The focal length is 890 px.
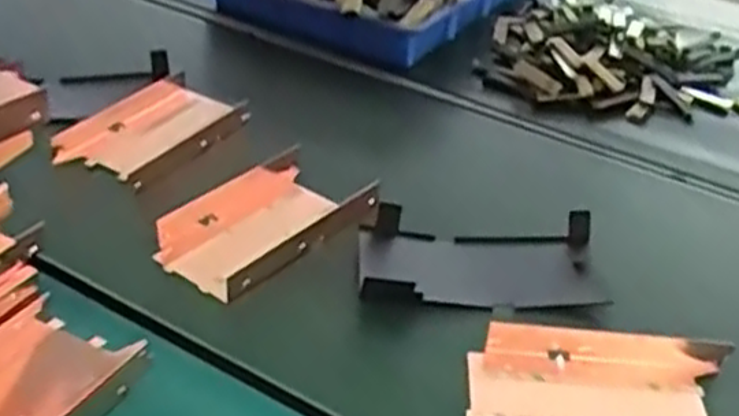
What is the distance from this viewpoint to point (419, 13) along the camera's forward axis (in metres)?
0.883

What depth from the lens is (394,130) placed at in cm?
92.6

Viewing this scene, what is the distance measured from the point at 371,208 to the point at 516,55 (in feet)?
0.992

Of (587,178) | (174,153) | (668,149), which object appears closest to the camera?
(174,153)

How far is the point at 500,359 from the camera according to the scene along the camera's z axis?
57.3 centimetres

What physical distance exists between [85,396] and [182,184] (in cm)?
28.1

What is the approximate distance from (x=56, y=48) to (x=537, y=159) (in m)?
0.572

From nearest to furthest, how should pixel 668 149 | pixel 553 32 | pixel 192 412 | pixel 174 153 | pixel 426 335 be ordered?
pixel 192 412, pixel 426 335, pixel 174 153, pixel 668 149, pixel 553 32

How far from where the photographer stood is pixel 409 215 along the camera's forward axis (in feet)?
3.308

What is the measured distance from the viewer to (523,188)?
1.043m

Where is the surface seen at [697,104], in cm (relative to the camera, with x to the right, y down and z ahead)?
(31.0, -9.8, 85.1)

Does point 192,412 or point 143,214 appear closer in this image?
point 192,412

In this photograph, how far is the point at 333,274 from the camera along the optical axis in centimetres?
66.4

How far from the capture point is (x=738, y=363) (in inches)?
24.31

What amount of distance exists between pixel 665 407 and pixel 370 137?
1.493 ft

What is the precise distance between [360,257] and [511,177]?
1.315ft

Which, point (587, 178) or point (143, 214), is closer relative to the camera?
point (143, 214)

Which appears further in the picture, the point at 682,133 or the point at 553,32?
the point at 553,32

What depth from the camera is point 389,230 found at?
671mm

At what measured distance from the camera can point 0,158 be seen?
20.02 inches

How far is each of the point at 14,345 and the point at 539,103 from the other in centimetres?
51.9

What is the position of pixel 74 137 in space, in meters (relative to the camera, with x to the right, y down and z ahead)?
(-0.241, -0.057, 0.726)

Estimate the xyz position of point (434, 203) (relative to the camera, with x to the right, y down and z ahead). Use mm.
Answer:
(73, -5, 1009)
